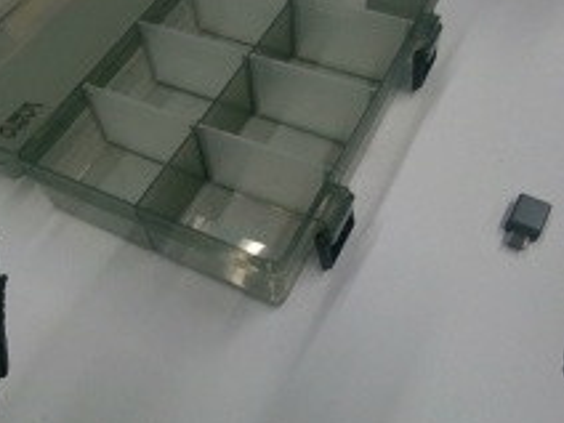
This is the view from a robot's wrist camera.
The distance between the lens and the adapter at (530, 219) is 26.1 cm.
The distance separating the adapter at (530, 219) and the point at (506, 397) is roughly 8.0 cm.
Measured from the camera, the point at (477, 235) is 26.6 cm away.
